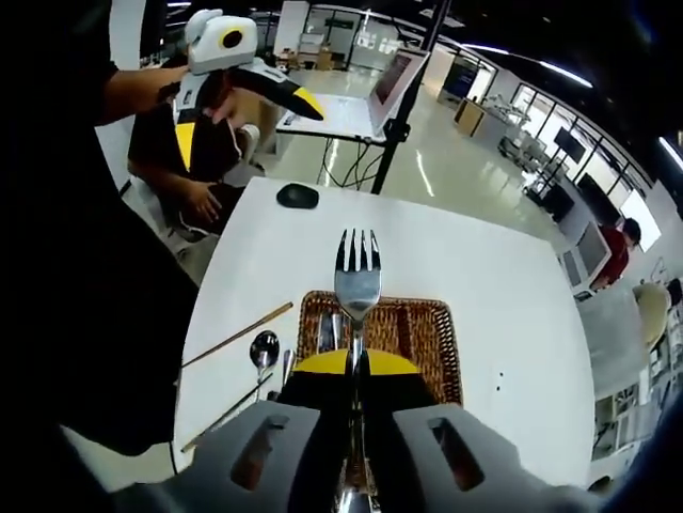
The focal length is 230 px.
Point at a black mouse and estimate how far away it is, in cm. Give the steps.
Pixel: (298, 196)
Edge pixels: (276, 196), (318, 196)
Span in pixels = 318 - 276 = 42 px
Actual span ~ 9.9 cm
Distance = focal length * actual span / span in pixels = 230 * 9.9 / 42 = 54.2 cm
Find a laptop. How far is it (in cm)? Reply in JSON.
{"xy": [363, 102], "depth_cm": 67.0}
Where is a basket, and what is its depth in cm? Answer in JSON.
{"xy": [432, 331], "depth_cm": 38.7}
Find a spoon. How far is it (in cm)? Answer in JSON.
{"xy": [264, 350], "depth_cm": 30.4}
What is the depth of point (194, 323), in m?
0.30
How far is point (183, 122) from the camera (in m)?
0.14
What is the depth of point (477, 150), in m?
3.83
